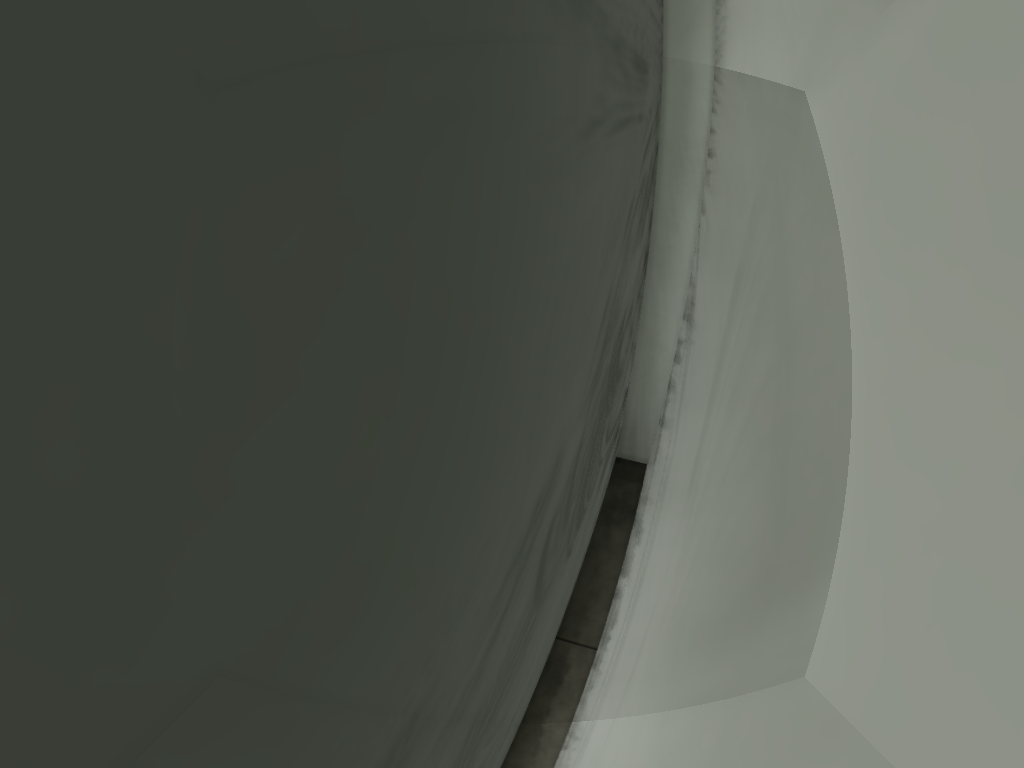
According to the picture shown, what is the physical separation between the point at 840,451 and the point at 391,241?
167 mm

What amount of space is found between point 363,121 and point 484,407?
0.558 ft

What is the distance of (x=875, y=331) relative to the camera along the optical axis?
103 mm

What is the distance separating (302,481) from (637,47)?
749 mm

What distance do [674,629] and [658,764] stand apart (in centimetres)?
13.0

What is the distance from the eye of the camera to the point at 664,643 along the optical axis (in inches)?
12.11

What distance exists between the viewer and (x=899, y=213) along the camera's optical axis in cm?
8.7

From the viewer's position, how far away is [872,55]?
0.281 feet

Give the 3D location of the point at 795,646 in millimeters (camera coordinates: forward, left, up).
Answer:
(101, -92, -85)

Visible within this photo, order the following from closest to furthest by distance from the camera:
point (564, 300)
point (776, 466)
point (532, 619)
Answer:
point (776, 466)
point (564, 300)
point (532, 619)

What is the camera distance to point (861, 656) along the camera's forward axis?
0.07 meters

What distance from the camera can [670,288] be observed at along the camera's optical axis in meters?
1.46

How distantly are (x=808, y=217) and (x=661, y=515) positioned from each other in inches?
23.64

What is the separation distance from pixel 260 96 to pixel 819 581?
0.664ft

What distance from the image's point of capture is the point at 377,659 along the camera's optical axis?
17.6cm

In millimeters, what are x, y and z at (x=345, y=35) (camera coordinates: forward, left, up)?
(85, 45, 95)

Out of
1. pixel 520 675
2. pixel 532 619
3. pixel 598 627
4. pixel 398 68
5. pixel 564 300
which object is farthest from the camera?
pixel 598 627

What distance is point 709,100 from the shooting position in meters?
1.02

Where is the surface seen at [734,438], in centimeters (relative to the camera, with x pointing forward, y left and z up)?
(29.0, -16.4, -4.0)

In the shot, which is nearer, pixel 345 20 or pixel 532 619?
pixel 345 20

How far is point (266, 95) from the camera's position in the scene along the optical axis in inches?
2.84

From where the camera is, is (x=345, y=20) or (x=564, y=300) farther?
(x=564, y=300)

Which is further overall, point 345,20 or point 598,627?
point 598,627
